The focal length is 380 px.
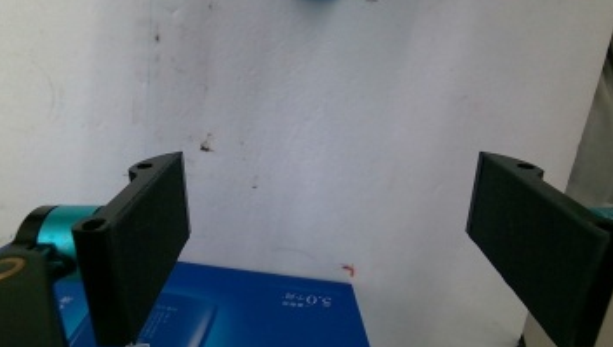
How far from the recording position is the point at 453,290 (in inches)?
11.48

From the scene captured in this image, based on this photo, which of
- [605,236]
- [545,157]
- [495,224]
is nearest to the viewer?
[605,236]

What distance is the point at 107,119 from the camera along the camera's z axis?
0.246m

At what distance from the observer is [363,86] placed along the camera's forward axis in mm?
250

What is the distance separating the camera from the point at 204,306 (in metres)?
0.227

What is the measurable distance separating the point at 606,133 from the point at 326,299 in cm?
33.3

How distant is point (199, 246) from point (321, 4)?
18.5cm

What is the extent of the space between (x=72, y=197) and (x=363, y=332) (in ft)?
0.701

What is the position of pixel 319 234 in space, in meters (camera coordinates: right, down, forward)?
(0.009, 0.044, 0.274)

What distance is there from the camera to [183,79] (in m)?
0.243

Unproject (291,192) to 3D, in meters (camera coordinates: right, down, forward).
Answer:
(-0.011, 0.013, 0.265)

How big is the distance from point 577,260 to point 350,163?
0.194 metres

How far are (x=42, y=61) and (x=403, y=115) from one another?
23.8 cm

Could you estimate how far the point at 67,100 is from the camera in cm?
24.1

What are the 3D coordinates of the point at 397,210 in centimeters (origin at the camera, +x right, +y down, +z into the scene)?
(6.5, 2.6, 27.3)

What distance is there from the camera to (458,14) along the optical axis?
24.3 centimetres

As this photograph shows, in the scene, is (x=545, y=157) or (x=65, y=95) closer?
(x=65, y=95)

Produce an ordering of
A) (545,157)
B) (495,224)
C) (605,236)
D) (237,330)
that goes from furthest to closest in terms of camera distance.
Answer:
1. (545,157)
2. (237,330)
3. (495,224)
4. (605,236)

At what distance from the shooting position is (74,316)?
0.199m

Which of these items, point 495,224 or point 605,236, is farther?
point 495,224

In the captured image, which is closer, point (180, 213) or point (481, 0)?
point (180, 213)

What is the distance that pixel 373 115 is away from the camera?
25.5cm

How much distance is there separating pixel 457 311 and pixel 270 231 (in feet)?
0.519
